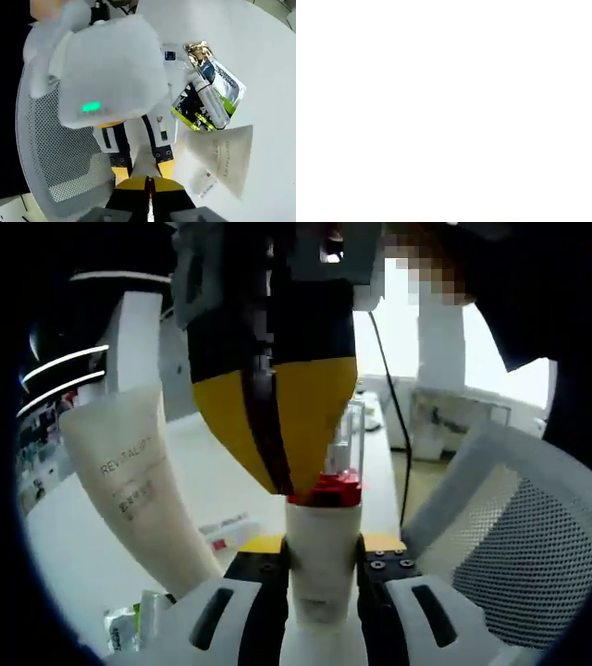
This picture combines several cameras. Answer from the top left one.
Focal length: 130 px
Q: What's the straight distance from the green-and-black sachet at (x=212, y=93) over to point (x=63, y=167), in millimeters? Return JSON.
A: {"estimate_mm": 313}
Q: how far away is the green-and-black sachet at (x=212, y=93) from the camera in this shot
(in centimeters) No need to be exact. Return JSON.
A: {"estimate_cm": 22}
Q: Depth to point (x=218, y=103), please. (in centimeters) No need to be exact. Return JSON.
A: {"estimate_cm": 22}
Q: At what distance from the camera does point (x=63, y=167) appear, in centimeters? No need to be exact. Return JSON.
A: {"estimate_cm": 20}
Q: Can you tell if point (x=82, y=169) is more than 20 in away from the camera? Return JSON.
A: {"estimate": false}
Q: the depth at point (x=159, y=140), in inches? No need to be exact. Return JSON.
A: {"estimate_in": 5}
